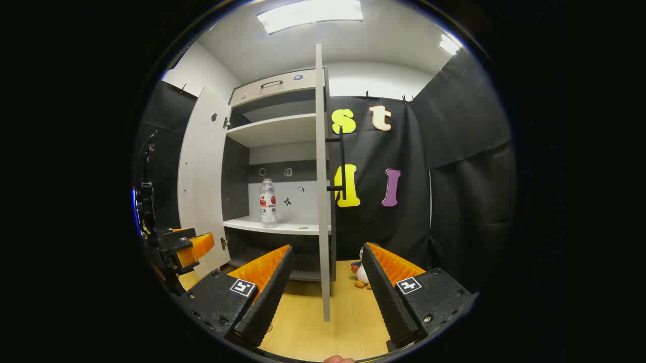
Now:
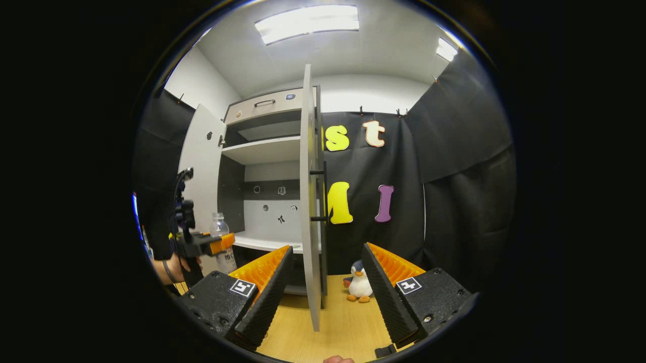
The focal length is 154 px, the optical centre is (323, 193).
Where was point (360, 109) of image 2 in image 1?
[366, 93]
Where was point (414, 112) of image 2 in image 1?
[419, 99]
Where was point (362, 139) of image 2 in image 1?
[369, 123]
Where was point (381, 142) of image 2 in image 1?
[388, 126]
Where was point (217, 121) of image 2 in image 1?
[222, 102]
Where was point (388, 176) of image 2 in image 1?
[395, 160]
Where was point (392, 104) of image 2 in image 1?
[397, 91]
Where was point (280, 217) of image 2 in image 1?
[287, 199]
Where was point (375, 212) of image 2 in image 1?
[382, 196]
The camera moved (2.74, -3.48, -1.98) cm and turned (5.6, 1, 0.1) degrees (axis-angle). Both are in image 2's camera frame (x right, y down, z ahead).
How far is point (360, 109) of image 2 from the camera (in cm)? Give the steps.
In image 1: (366, 93)
Lens distortion: too large to triangulate
Depth by eye ≈ 115.2 cm
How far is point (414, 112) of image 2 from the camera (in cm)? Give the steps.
In image 1: (419, 99)
Lens distortion: too large to triangulate
Depth by eye ≈ 97.8 cm
